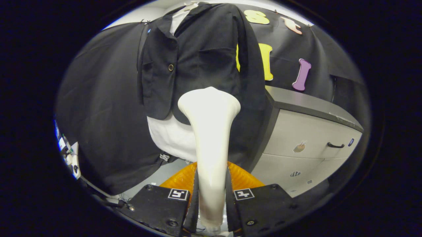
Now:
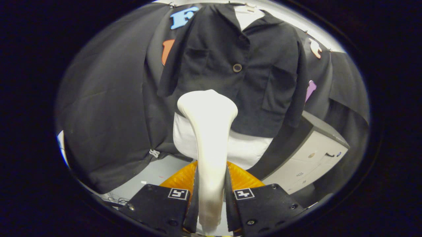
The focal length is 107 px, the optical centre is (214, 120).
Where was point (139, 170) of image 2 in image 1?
[151, 173]
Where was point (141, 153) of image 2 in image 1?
[152, 158]
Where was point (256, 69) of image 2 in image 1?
[184, 62]
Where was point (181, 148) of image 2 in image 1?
[157, 143]
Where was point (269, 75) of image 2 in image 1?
[197, 61]
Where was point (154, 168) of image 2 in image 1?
[165, 171]
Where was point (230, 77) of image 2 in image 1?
[168, 77]
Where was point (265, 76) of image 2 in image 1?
[194, 64]
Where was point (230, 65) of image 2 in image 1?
[167, 67]
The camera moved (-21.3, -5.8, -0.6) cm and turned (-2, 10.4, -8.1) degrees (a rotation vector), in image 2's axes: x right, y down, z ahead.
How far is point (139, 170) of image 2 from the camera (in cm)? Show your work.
Match in image 1: (151, 173)
Lens distortion: too large to triangulate
Estimated depth: about 89.7 cm
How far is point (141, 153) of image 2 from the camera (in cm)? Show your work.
Match in image 1: (152, 158)
Lens distortion: too large to triangulate
Estimated depth: about 101.8 cm
